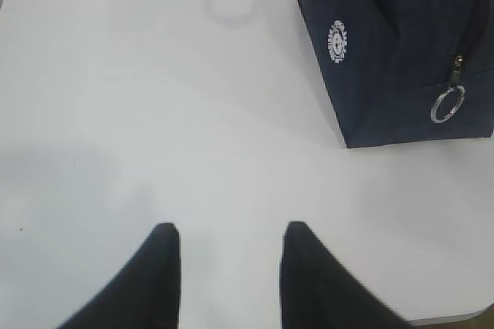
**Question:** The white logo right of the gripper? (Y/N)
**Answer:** Y

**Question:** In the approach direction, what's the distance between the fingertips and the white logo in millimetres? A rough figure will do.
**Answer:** around 301mm

